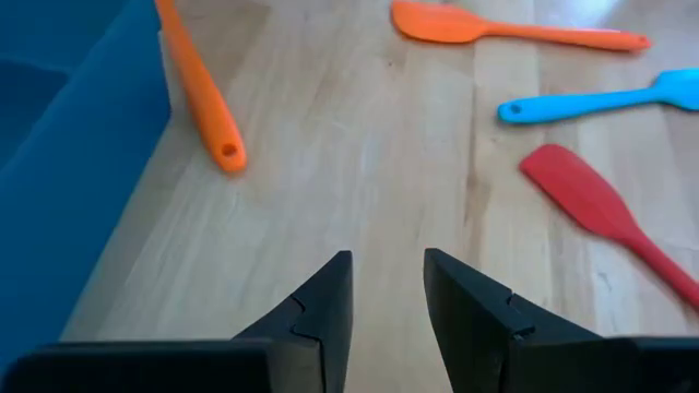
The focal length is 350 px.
Compared with the orange spatula at <430, 22>, which side edge of the frame is the blue spatula at <673, 91> closer to, right or left?
Answer:
Right.
Would the NumPy slice img[:, :img.shape[1] // 2] include the blue spatula at <673, 91>?
Answer:
No.
If the picture were gradually cropped from its left side, which of the red spatula at <569, 180> or the orange spatula at <430, 22> would survive longer?
Answer:
The red spatula.
Rotate this image 180 degrees: would the red spatula at <569, 180> then appear lower than the orange spatula at <430, 22>?
Answer:
No.
From the middle of the image, which direction, left or right, should a sideways sweep go so that it reaches the border having never met the red spatula at <569, 180>?
Answer:
Left.
